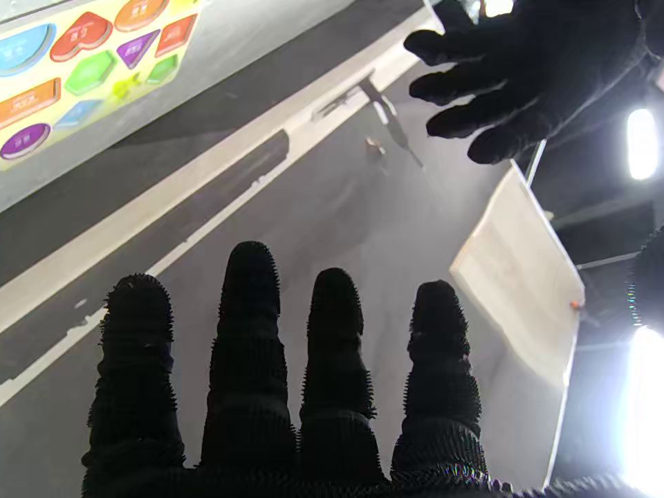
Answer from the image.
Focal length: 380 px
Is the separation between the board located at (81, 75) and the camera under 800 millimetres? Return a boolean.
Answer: true
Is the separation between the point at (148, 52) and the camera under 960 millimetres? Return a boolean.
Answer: true
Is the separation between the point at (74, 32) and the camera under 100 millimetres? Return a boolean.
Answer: false
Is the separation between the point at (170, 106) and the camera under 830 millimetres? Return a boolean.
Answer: true
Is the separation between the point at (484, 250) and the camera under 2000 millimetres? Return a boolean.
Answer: true
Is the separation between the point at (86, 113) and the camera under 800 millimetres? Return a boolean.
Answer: true
